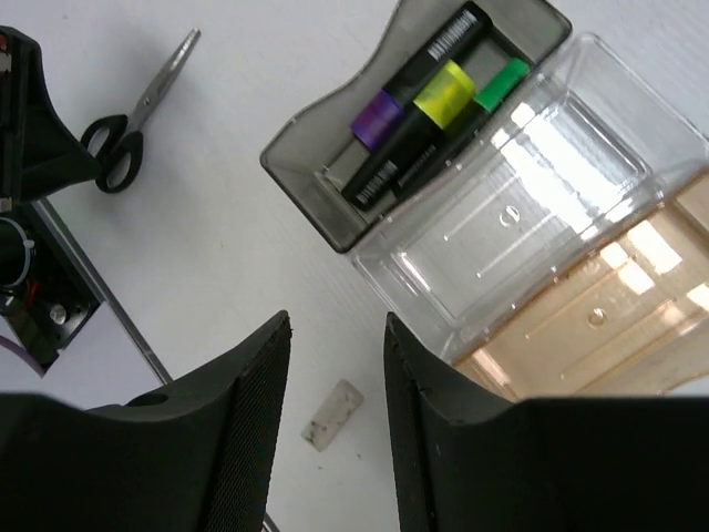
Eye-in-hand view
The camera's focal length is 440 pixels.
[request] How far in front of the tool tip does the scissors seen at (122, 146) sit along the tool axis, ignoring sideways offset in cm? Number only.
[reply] 23.2
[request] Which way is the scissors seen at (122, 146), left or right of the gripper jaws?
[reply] left
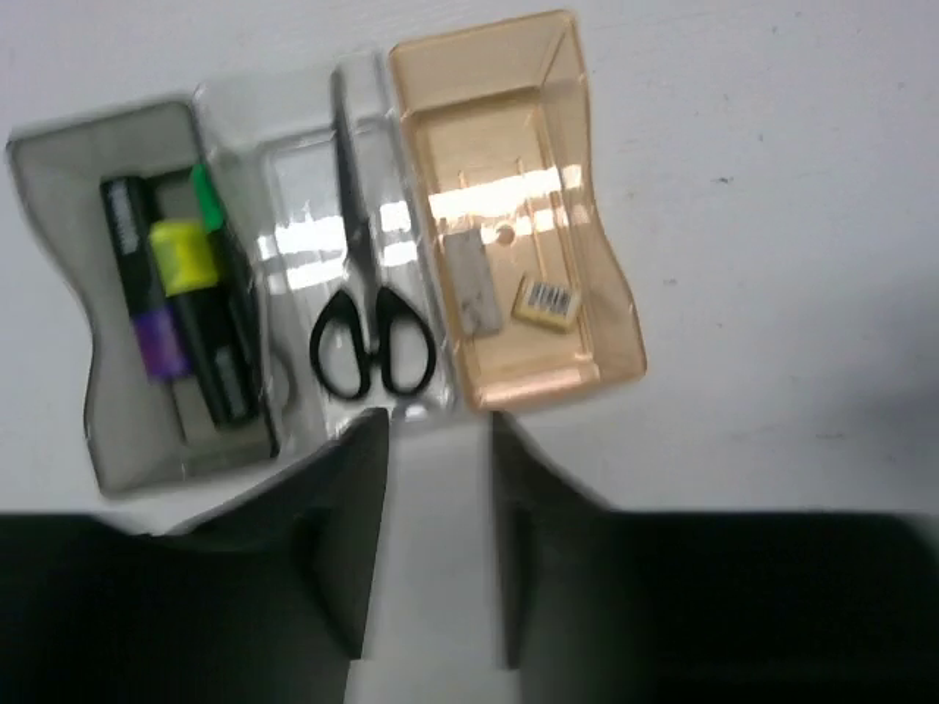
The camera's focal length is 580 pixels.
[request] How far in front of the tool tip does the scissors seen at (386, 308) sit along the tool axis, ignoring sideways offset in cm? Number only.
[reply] 11.5
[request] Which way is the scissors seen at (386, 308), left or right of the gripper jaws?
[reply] left
